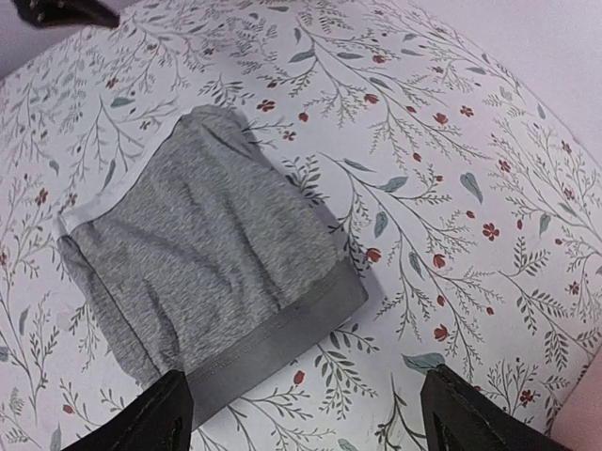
**Question:** How far away from the viewer does point (425, 217) sit? Use inches.
**Answer:** 9.7 in

**Question:** Looking at this photo, is point (382, 124) or point (101, 267) farther from where the picture was taken?
**Answer:** Point (382, 124)

**Question:** Which one is closer up, point (185, 396) or point (442, 149)?
**Answer:** Point (185, 396)

**Question:** I'm checking: point (398, 361) further than 4 in from the camera?
**Answer:** Yes

**Question:** Give the depth of point (552, 77) relative to the camera. Use inches.
**Answer:** 11.4 in

**Question:** Estimate, in the real 3D scene, the distance from point (552, 77) to point (398, 361). Use inches.
**Answer:** 15.1 in

